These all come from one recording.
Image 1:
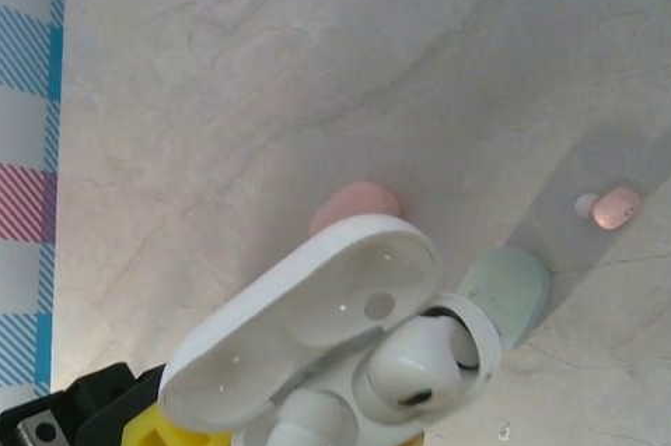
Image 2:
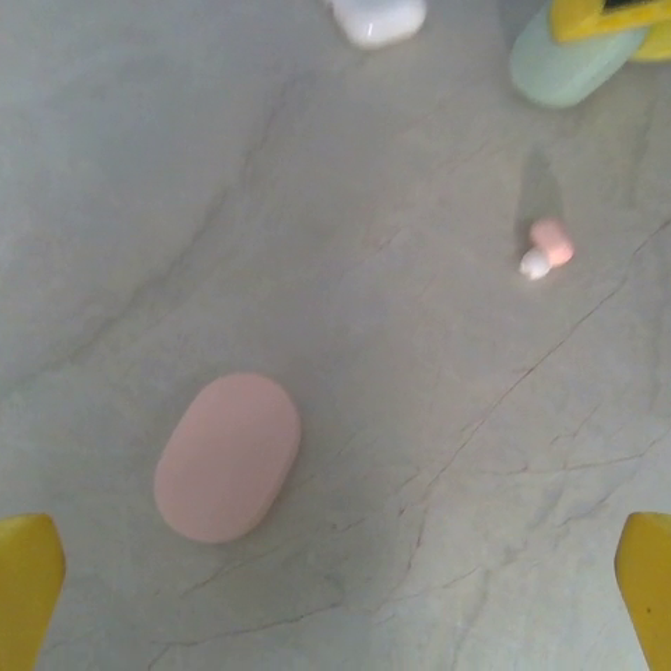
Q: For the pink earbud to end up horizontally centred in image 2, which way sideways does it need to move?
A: left
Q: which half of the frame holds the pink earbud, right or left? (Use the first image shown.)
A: right
